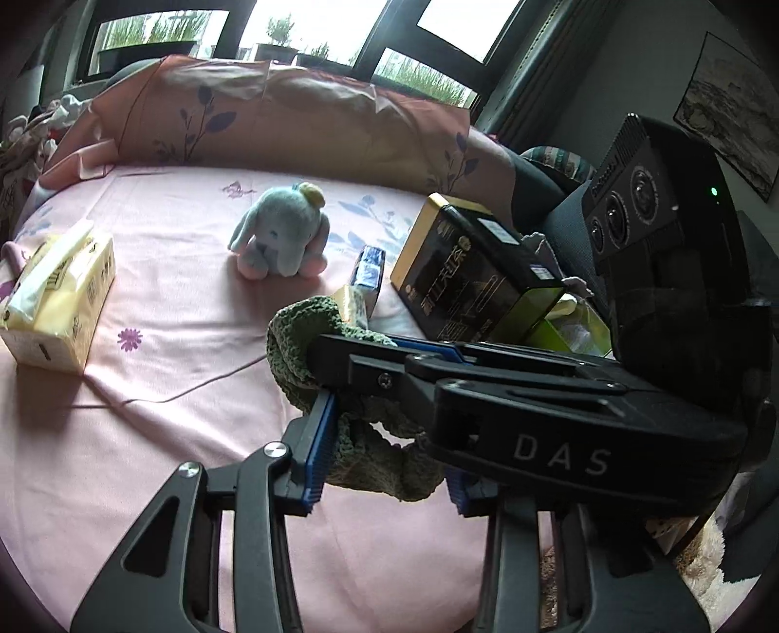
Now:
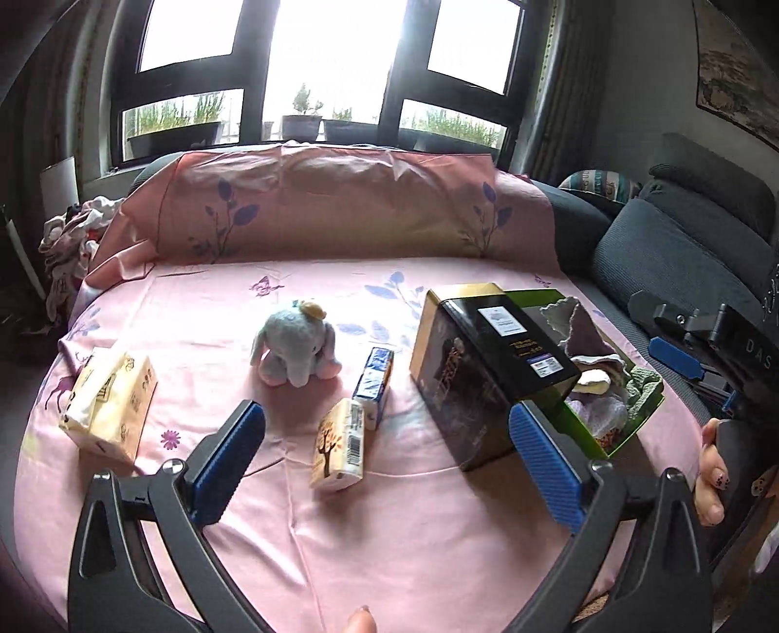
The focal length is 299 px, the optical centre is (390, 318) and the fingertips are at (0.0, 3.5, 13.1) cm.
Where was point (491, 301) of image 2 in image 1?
[484, 217]
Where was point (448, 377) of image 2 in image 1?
[446, 276]
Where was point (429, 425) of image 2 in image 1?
[415, 330]
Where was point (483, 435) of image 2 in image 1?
[485, 329]
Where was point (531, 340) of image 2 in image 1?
[525, 251]
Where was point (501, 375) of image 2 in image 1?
[509, 270]
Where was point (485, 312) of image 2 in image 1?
[483, 221]
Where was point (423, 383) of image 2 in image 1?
[410, 289]
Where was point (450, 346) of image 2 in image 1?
[451, 246]
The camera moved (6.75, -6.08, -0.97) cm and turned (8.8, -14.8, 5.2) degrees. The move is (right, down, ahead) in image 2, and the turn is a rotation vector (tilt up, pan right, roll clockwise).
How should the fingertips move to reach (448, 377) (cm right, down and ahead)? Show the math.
In image 1: (446, 276)
Lens distortion: small
Without the rotation = (446, 276) rotated by (-8.8, 14.8, -5.2) degrees = (528, 312)
Parallax in x = 528 - 448 = 80 px
Pixels from centre = 528 - 390 = 138 px
Depth = (focal length × move right - pixels from centre × move ahead) / parallax = (299 × 6.75 - 138 × (-0.97)) / 80 = (2018.25 - (-133.86)) / 80 = 2152.11 / 80 = 26.9 cm
Right of the camera ≈ 5.4 cm
Down from the camera ≈ 5.4 cm
From the fingertips = (right, down, depth) - fingertips = (5.4, 5.4, 26.9) - (0.0, 3.5, 13.1) = (5.4, 1.9, 13.8) cm
Between the fingers? no
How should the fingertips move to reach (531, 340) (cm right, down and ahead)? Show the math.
In image 1: (525, 251)
Lens distortion: small
Without the rotation = (525, 251) rotated by (-8.8, 14.8, -5.2) degrees = (621, 274)
Parallax in x = 621 - 531 = 90 px
Pixels from centre = 621 - 390 = 231 px
Depth = (focal length × move right - pixels from centre × move ahead) / parallax = (299 × 6.75 - 231 × (-0.97)) / 90 = (2018.25 - (-224.07)) / 90 = 2242.32 / 90 = 24.9 cm
Right of the camera ≈ 12.8 cm
Down from the camera ≈ 2.0 cm
From the fingertips = (right, down, depth) - fingertips = (12.8, 2.0, 24.9) - (0.0, 3.5, 13.1) = (12.8, -1.5, 11.8) cm
Between the fingers? no
